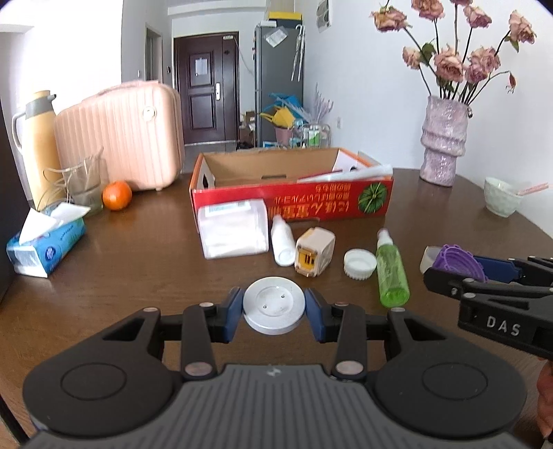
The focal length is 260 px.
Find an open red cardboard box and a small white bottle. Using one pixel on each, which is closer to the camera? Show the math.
Open red cardboard box: at (294, 204), depth ≈ 38.2 cm
Small white bottle: at (282, 243), depth ≈ 30.9 cm
Compare the depths: 30.9 < 38.2
Answer: small white bottle
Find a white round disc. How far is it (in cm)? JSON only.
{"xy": [273, 304], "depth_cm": 14.4}
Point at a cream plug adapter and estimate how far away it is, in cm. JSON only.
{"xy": [314, 255], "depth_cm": 28.1}
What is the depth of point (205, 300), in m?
0.261
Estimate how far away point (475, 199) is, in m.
0.529
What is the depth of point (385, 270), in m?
0.264
